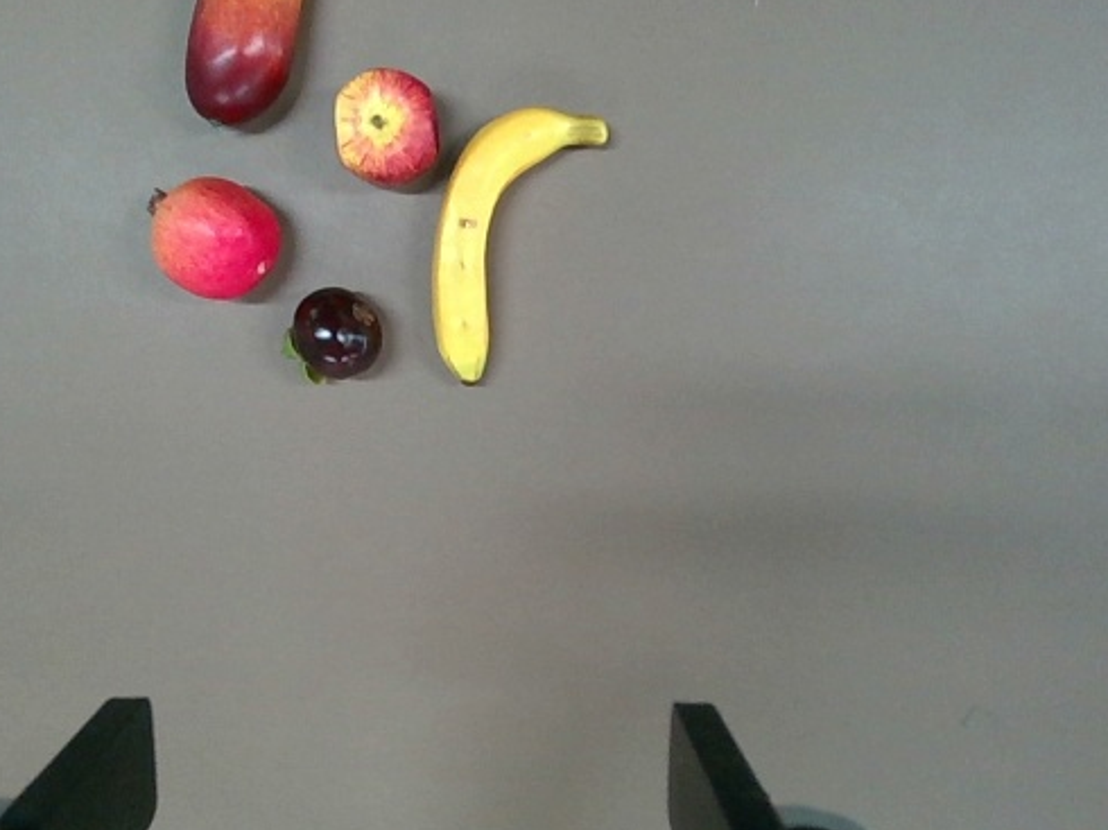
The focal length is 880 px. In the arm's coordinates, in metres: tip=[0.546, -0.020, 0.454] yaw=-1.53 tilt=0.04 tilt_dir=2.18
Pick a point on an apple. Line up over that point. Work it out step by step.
Apple: at (385, 123)
Where the gripper would land: (477, 431)
Gap right in the image ≈ -0.050 m
Gap up in the image ≈ 0.198 m
Image right, in the arm's axes = (cos(yaw), sin(yaw)) = (cos(-1.53), sin(-1.53)) = (0.041, -0.999)
Image up, in the arm's axes = (-sin(yaw), cos(yaw)) = (0.999, 0.041)
Move = gap right × image right + gap up × image up = -0.050 × (0.041, -0.999) + 0.198 × (0.999, 0.041) = (0.196, 0.058) m
New position = tip + move = (0.546, -0.020) + (0.196, 0.058) = (0.742, 0.038) m
Distance to move = √(0.196² + 0.058²) = 0.204 m
Lined up before the move (within 0.02 m)? 0.204 ≥ 0.02, so no
